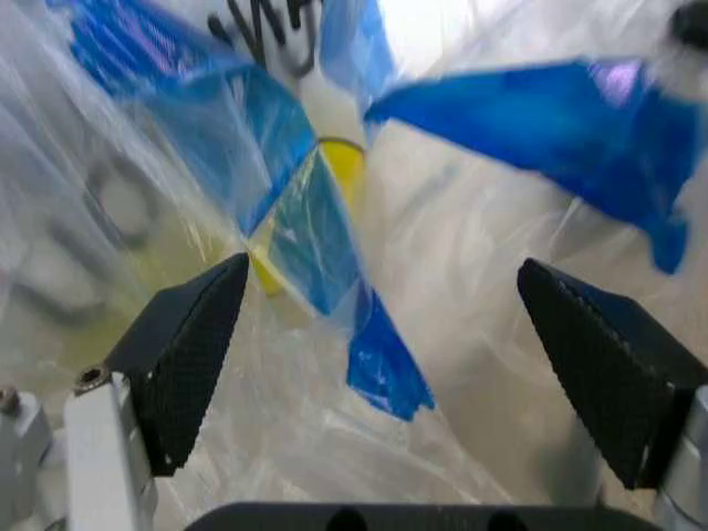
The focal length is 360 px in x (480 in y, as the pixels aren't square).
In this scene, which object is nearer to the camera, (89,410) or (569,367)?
(89,410)

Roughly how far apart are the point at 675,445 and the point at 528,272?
0.055m

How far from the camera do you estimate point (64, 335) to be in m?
0.175

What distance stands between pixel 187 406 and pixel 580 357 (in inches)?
4.07

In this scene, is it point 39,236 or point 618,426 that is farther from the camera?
point 39,236

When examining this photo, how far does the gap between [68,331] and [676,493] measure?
0.230 meters

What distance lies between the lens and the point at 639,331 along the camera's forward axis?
8.6cm

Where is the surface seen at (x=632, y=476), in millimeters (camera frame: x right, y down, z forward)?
(64, 35, 81)

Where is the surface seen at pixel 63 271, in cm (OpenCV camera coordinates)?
(-13.6, 0.1, 16.9)

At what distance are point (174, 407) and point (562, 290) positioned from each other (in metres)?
0.106

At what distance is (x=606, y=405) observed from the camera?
88mm

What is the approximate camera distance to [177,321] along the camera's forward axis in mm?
87

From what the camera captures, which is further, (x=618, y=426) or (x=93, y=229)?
(x=93, y=229)

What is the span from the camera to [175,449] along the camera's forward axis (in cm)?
8.4

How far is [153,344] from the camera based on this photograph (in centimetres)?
8.0

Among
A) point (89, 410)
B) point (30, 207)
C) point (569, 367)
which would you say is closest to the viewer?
point (89, 410)

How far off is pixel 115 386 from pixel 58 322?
0.136m

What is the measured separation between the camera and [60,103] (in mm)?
157

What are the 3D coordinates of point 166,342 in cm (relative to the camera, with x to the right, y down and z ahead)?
(-4.2, 1.2, 8.1)

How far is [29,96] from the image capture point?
148 millimetres

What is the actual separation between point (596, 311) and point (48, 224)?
211 millimetres

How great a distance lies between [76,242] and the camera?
0.171 meters

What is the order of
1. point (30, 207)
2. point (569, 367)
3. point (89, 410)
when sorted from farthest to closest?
1. point (30, 207)
2. point (569, 367)
3. point (89, 410)
